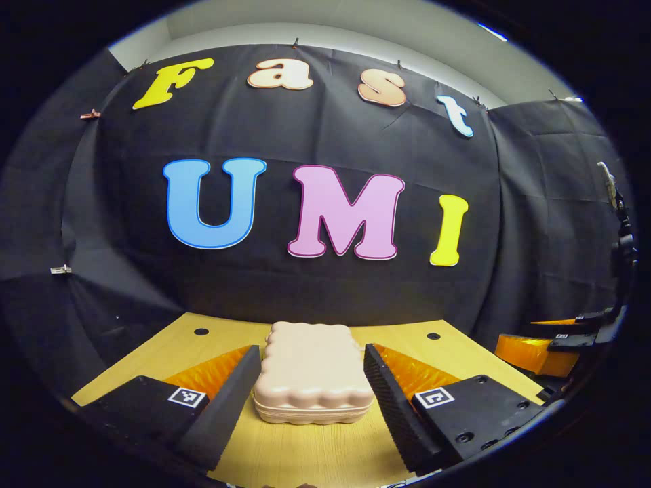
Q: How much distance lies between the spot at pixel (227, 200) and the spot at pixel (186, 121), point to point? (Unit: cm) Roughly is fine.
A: 42
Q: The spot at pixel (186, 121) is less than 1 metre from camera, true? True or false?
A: True
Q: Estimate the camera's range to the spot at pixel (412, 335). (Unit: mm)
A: 674
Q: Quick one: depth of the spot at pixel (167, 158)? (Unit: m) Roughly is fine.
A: 0.55
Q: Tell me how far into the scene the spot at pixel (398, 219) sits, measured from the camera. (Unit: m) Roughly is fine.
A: 0.69
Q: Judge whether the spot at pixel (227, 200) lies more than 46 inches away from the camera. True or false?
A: False
